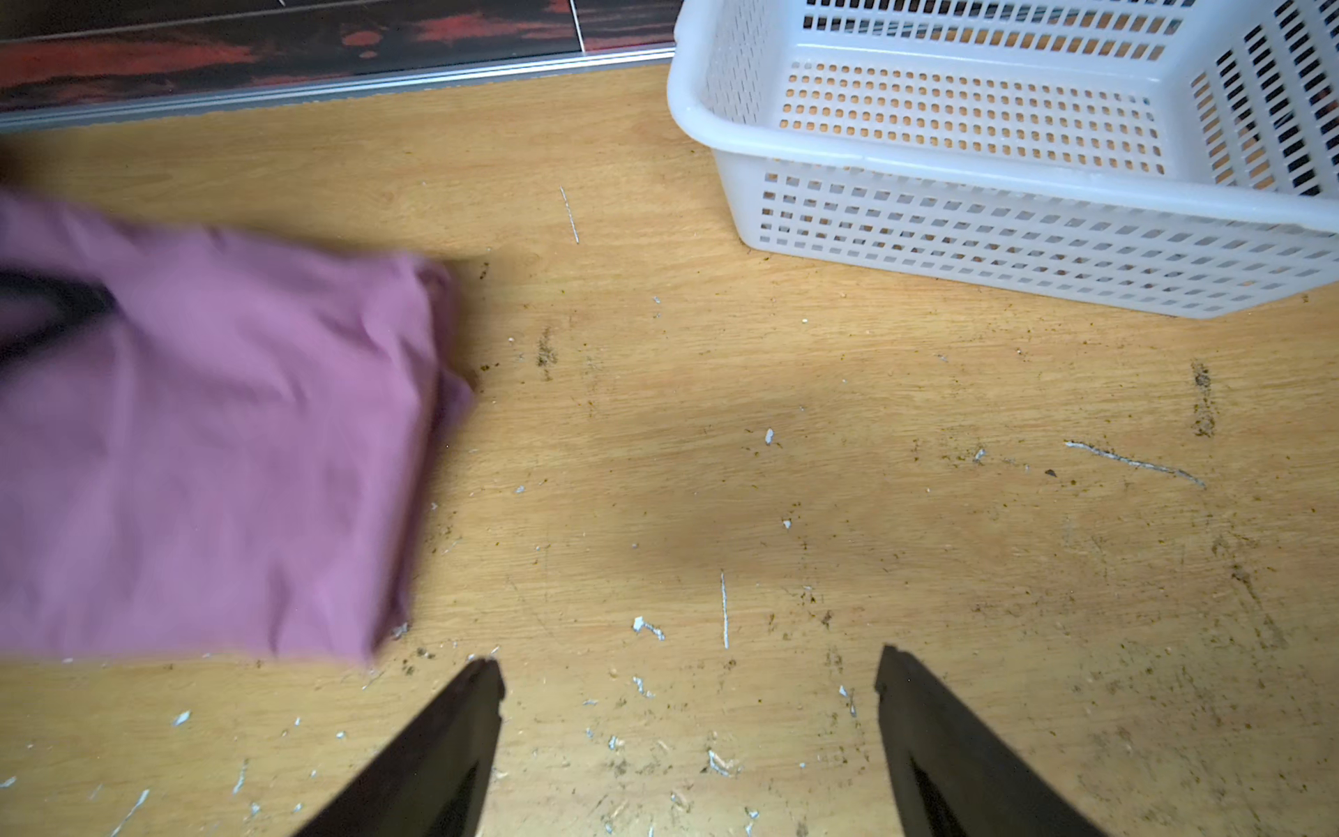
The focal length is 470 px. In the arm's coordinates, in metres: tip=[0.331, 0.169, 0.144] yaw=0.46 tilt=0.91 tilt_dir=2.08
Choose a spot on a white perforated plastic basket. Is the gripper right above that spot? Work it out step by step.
White perforated plastic basket: pixel (1076, 149)
Where the gripper would land: (692, 666)
Gap right in the picture ≈ 0.264 m
Gap up in the picture ≈ 0.294 m
Picture right, in the arm's axes = (cos(yaw), sin(yaw)) = (cos(0.46), sin(0.46)) = (0.896, 0.444)
Picture up, in the arm's axes = (-sin(yaw), cos(yaw)) = (-0.444, 0.896)
Move = gap right × picture right + gap up × picture up = 0.264 × (0.896, 0.444) + 0.294 × (-0.444, 0.896) = (0.106, 0.381) m
Target = tip + move = (0.331, 0.169) + (0.106, 0.381) = (0.437, 0.550) m
Length of the move = √(0.106² + 0.381²) = 0.395 m
Lined up (within 0.02 m)? 0.395 ≥ 0.02, so no
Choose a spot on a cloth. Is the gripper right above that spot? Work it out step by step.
Cloth: pixel (216, 431)
Where the gripper would land: (692, 666)
Gap right in the picture ≈ -0.233 m
Gap up in the picture ≈ 0.095 m
Picture right, in the arm's axes = (cos(yaw), sin(yaw)) = (cos(0.46), sin(0.46)) = (0.896, 0.444)
Picture up, in the arm's axes = (-sin(yaw), cos(yaw)) = (-0.444, 0.896)
Move = gap right × picture right + gap up × picture up = -0.233 × (0.896, 0.444) + 0.095 × (-0.444, 0.896) = (-0.251, -0.018) m
Target = tip + move = (0.331, 0.169) + (-0.251, -0.018) = (0.080, 0.151) m
Length of the move = √((-0.251)² + (-0.018)²) = 0.252 m
Lined up (within 0.02 m)? 0.252 ≥ 0.02, so no
